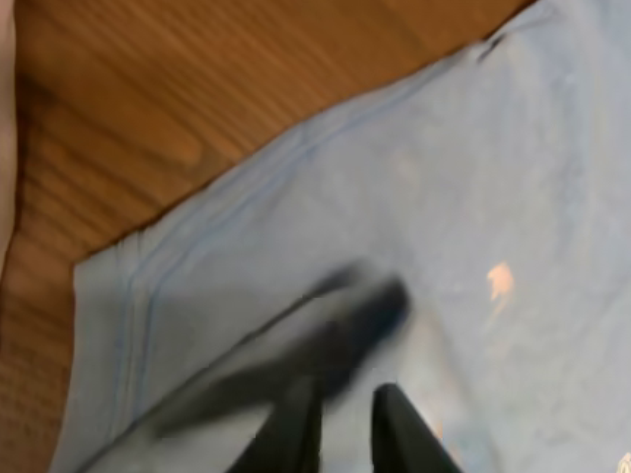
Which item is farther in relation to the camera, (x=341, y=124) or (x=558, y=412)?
(x=558, y=412)

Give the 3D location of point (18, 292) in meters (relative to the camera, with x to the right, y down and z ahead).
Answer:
(-0.089, 0.017, 0.148)

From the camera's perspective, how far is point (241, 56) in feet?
0.552

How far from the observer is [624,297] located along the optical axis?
0.224 metres

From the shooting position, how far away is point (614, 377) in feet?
0.729

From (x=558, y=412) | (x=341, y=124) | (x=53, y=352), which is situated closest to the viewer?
(x=53, y=352)

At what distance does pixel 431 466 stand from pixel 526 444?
7.03 inches

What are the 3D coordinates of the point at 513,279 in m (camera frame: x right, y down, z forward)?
(0.088, 0.019, 0.203)

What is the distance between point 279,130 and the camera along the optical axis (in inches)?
6.78

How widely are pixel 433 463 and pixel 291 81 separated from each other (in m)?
0.144

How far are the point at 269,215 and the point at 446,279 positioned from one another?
3.07 inches

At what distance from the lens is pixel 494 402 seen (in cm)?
20.0

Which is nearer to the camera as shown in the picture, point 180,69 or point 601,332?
point 180,69

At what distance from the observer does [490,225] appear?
0.656 ft

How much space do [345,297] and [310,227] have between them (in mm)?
30

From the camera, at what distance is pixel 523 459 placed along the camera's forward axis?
0.674 ft

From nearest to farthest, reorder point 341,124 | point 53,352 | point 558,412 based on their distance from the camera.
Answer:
point 53,352, point 341,124, point 558,412

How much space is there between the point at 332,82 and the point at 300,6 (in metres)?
0.029

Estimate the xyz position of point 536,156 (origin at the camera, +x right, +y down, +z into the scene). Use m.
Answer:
(0.100, -0.036, 0.207)

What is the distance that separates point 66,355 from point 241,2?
0.429ft

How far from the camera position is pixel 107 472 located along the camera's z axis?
0.510 ft

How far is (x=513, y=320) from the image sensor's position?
204mm

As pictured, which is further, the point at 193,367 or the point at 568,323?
the point at 568,323
